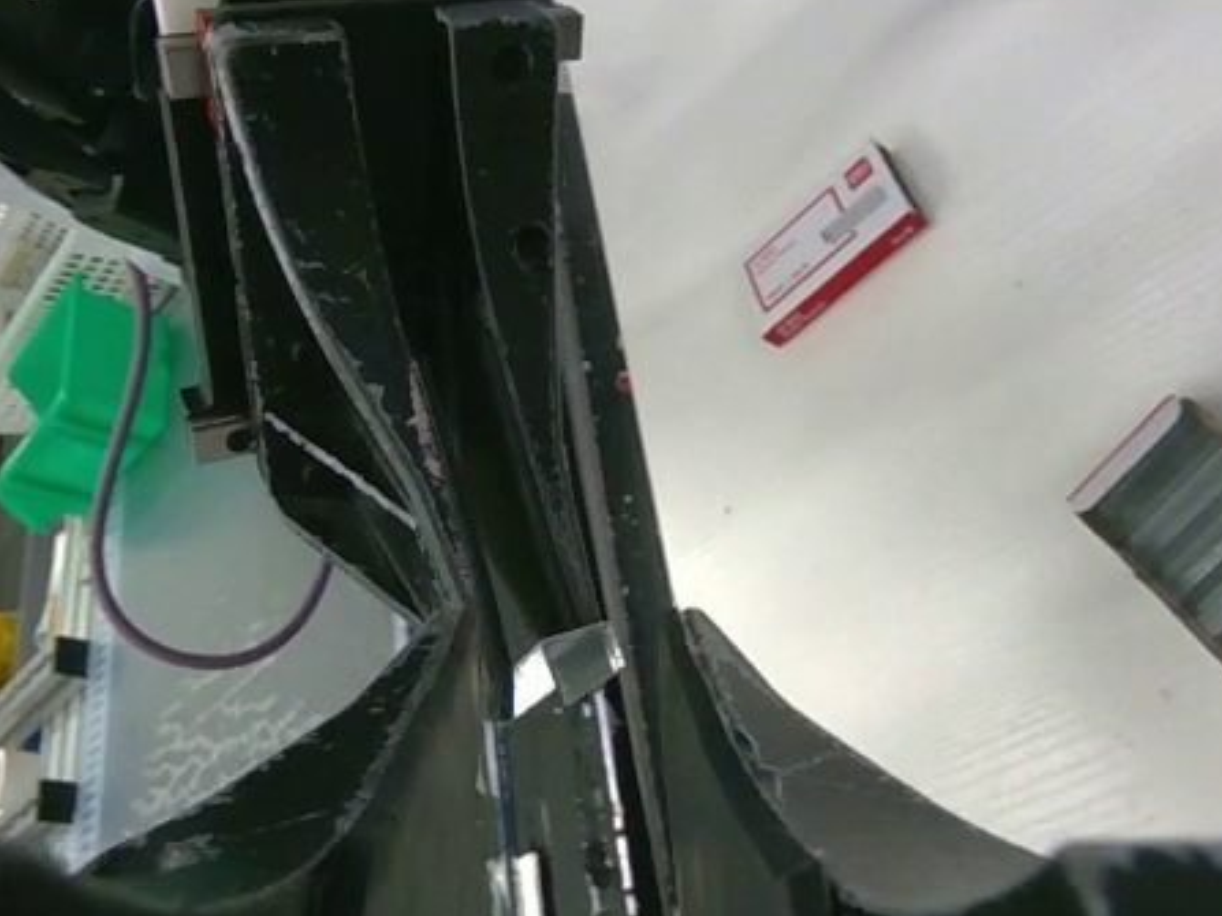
1. What's the end-to-end length of the white-and-red box at [862, 220] (mm)?
Somewhere around 62 millimeters.
